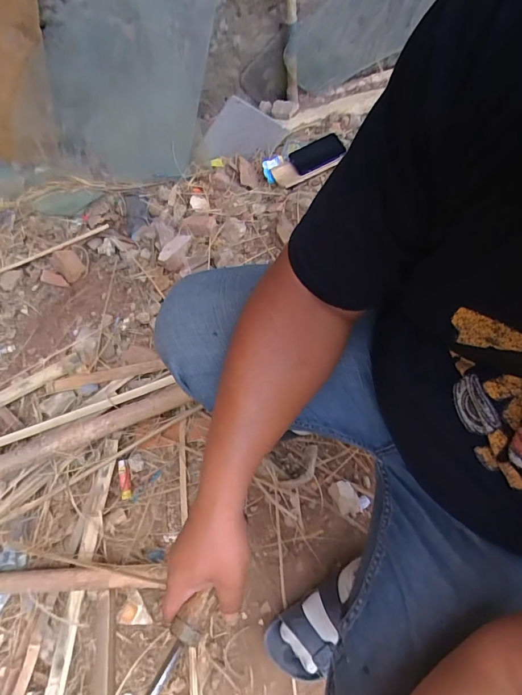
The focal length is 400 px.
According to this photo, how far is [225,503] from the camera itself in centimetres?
36.6

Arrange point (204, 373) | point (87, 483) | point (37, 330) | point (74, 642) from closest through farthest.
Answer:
point (204, 373)
point (74, 642)
point (87, 483)
point (37, 330)

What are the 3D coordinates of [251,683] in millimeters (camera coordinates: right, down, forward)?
(-15, 529, 624)

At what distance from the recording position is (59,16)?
833 mm

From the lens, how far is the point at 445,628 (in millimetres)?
316

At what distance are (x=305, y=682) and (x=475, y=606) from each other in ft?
1.438

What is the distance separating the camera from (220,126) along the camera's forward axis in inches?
38.91

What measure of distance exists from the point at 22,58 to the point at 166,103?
0.321 meters

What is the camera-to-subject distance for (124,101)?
0.981 meters

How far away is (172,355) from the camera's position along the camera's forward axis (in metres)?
0.442

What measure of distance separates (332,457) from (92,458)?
45.6 centimetres

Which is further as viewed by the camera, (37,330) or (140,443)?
(37,330)

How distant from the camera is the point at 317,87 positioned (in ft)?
3.540

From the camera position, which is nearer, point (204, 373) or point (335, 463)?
point (204, 373)

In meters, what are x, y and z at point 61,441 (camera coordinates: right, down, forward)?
(-0.368, 0.174, 0.733)

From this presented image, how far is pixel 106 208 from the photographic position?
1065mm

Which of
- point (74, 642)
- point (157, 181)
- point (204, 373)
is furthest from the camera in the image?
point (157, 181)

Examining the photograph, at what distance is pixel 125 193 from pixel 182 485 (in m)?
0.762

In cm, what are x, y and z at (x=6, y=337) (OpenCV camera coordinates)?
(-59.6, -2.3, 92.9)

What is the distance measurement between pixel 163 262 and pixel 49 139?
17.70 inches

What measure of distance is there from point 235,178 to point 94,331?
1.798 ft

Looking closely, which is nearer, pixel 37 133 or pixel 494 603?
pixel 494 603

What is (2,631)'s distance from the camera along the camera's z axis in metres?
0.665
